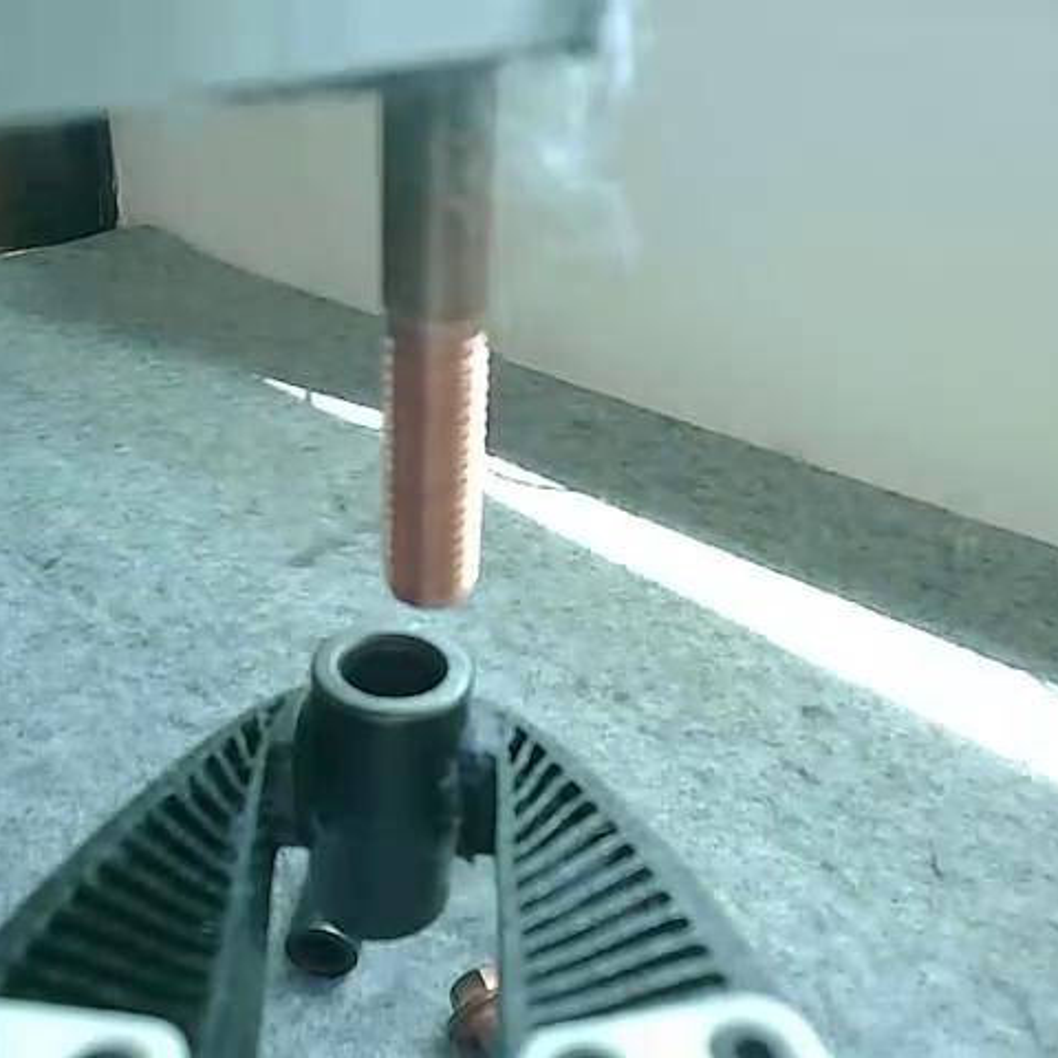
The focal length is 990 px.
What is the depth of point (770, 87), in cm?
43.2
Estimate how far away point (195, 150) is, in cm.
67.4
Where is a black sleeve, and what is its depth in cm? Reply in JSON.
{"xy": [389, 761], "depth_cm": 10.9}
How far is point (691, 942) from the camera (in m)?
0.085
